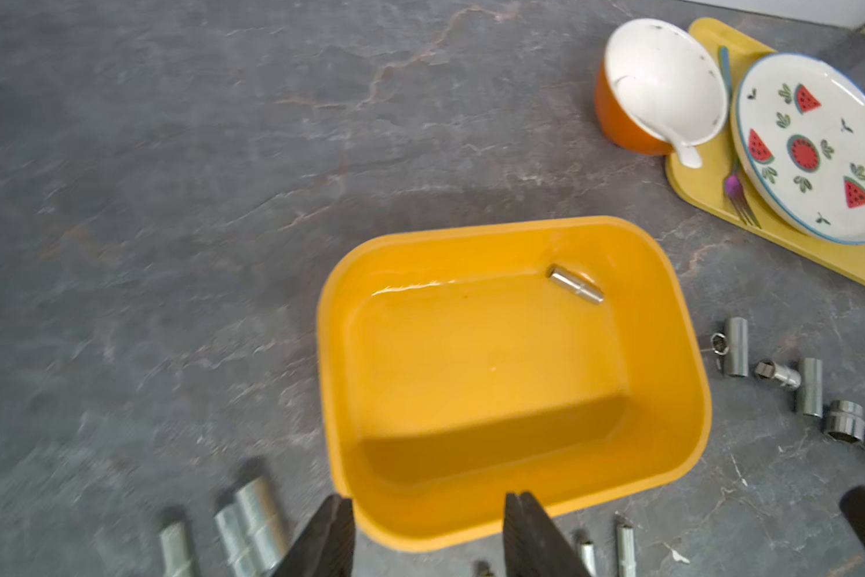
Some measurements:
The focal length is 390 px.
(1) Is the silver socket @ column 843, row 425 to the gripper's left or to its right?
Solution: right
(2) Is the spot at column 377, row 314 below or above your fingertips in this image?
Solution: above
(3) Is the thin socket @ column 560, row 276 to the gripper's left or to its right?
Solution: right
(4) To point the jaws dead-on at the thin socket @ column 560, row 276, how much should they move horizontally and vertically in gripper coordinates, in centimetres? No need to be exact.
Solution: 11 cm right; 5 cm down
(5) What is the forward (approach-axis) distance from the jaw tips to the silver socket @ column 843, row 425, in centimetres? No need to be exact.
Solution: 18 cm
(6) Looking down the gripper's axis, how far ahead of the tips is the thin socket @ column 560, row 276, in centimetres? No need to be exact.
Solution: 22 cm
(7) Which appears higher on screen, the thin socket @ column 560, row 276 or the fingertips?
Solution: the thin socket @ column 560, row 276
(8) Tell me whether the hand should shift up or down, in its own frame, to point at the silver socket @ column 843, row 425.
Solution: down
